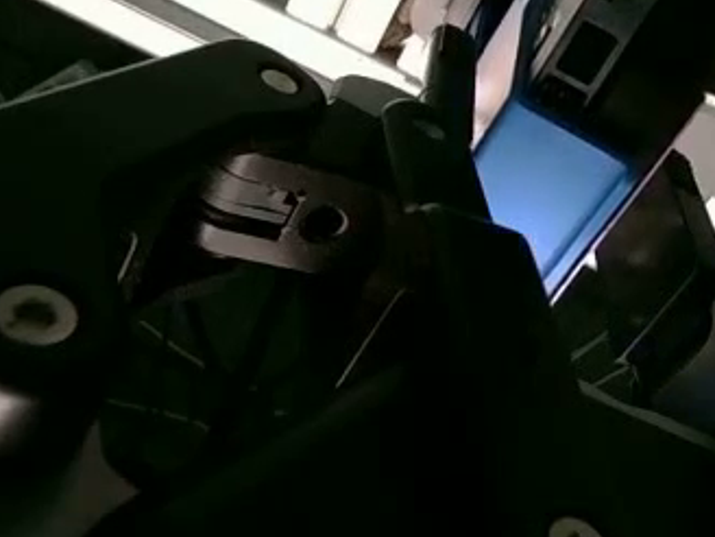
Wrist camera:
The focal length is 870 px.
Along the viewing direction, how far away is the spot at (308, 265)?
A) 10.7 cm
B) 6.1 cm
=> A) 10.7 cm
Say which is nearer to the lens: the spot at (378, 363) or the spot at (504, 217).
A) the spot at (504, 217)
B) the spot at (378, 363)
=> B) the spot at (378, 363)
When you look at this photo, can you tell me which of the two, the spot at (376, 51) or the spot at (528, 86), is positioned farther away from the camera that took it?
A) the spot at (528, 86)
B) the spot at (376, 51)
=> B) the spot at (376, 51)
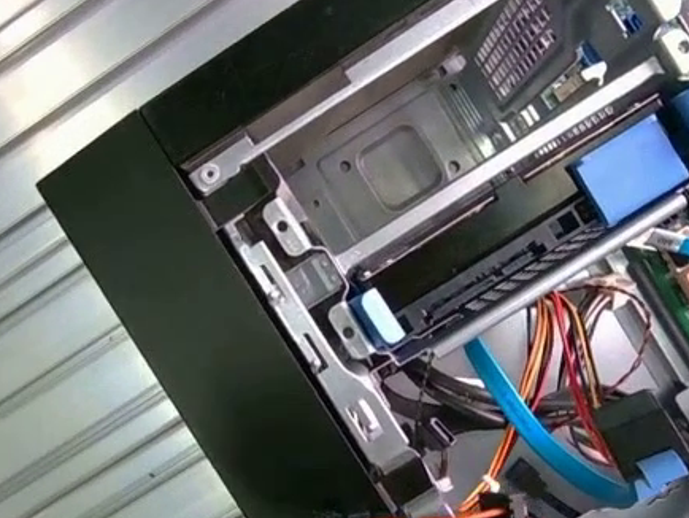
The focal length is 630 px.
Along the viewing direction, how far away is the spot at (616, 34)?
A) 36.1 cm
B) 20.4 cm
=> B) 20.4 cm
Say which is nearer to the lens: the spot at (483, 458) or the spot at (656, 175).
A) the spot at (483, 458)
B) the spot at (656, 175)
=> B) the spot at (656, 175)
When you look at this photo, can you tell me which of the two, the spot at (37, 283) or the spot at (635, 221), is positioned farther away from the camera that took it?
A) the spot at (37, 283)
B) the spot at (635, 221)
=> A) the spot at (37, 283)
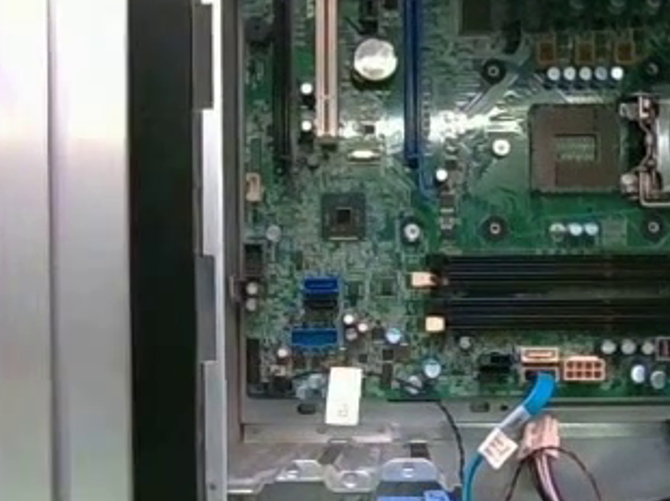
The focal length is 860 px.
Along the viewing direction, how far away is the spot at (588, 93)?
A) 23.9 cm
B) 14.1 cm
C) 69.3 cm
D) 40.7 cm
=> D) 40.7 cm
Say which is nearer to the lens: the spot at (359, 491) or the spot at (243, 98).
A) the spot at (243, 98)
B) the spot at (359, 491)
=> B) the spot at (359, 491)
